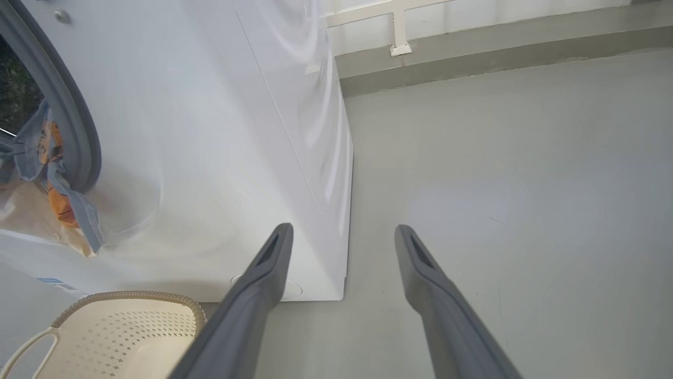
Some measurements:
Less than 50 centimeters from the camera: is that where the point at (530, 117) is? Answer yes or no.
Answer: no
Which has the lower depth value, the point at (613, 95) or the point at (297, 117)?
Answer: The point at (297, 117) is in front.
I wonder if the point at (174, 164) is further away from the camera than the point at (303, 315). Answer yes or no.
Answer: no
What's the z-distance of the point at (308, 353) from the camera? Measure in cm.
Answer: 38.7 centimeters or so.
